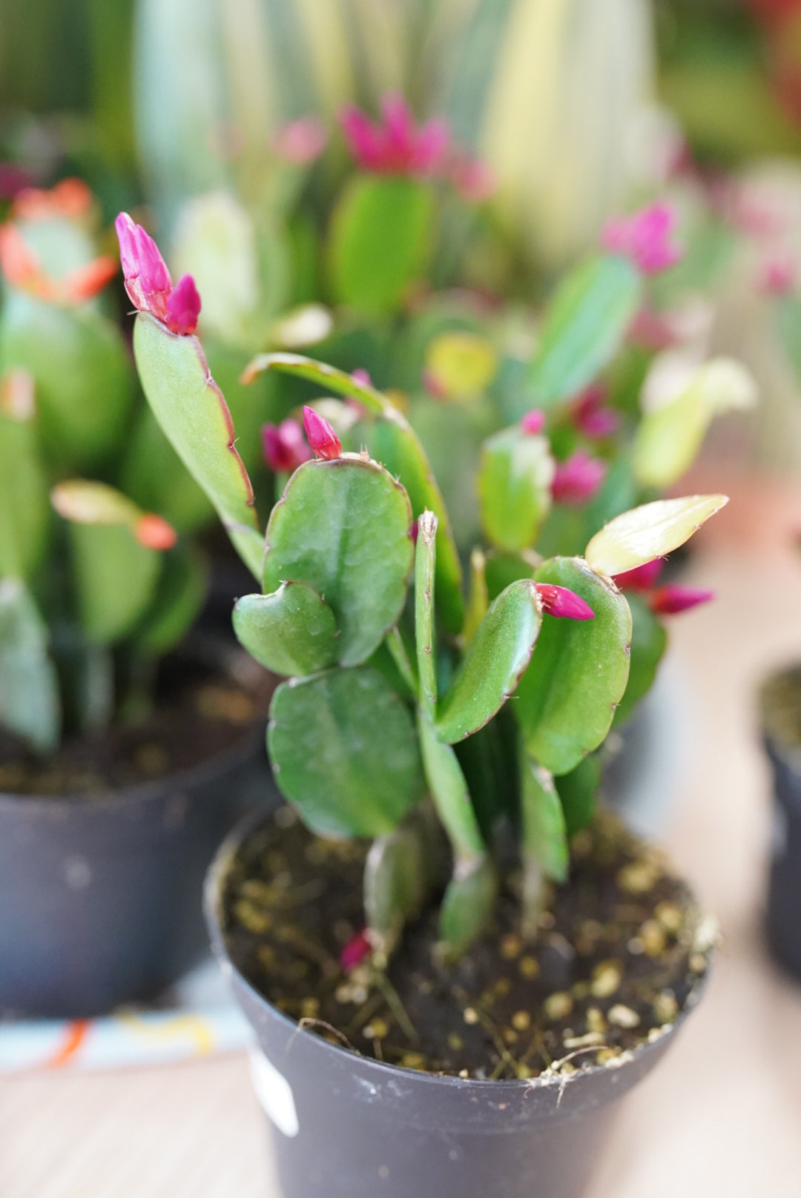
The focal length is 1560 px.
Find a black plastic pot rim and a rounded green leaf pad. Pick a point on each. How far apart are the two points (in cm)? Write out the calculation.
Black plastic pot rim: pixel (394, 1070), depth ~ 19.1 cm
Rounded green leaf pad: pixel (575, 670), depth ~ 18.7 cm
Offset across the image ~ 5.4 cm
Depth offset = 19.1 - 18.7 = 0.4 cm
Distance = sqrt(offset across the image**2 + depth offset**2) = sqrt(5.4**2 + 0.4**2) = 5.4 cm
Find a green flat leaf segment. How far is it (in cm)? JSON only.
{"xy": [394, 457], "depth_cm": 19.9}
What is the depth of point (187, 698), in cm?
29.3
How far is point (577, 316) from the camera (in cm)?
25.7
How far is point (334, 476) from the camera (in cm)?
18.0
